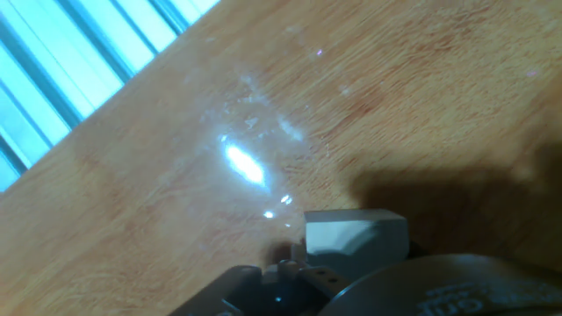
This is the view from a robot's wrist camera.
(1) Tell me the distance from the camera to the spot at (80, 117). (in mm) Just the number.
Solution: 255
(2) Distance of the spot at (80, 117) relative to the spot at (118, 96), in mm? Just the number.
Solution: 28
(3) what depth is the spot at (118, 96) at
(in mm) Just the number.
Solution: 253
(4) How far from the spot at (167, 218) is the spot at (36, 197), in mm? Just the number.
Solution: 85
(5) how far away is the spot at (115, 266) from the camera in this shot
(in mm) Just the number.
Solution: 251
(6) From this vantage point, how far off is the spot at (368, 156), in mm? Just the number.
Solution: 245
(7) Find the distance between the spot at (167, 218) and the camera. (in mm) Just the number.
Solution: 250
